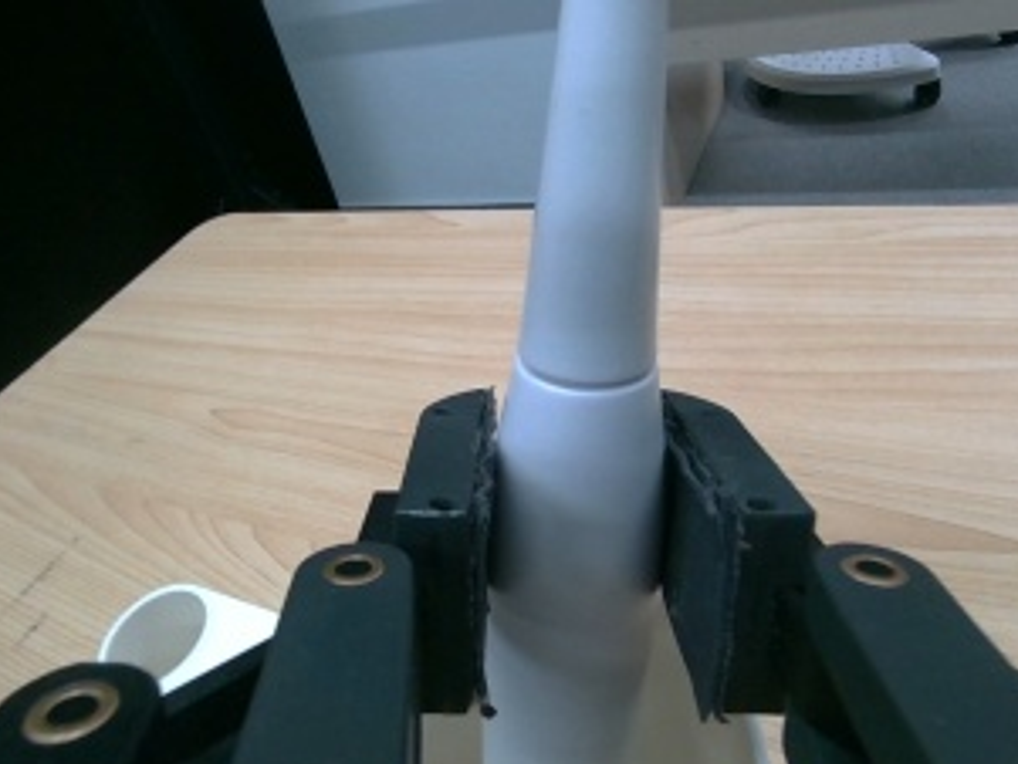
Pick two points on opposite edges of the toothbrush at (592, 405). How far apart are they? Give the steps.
Actual span ≈ 1.8 cm
Edge pixels: (506, 402), (658, 409)
Apparent span = sqrt((658 - 506)^2 + (409 - 402)^2) = 152 px
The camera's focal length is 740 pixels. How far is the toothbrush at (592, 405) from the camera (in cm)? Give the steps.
Distance = focal length * actual span / apparent span = 740 * 1.8 / 152 = 8.8 cm
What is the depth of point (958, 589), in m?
0.202
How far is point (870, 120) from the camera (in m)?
1.583
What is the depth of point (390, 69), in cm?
139.7
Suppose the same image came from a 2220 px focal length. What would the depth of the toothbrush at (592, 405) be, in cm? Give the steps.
Distance = focal length * actual span / apparent span = 2220 * 1.8 / 152 = 26.3 cm
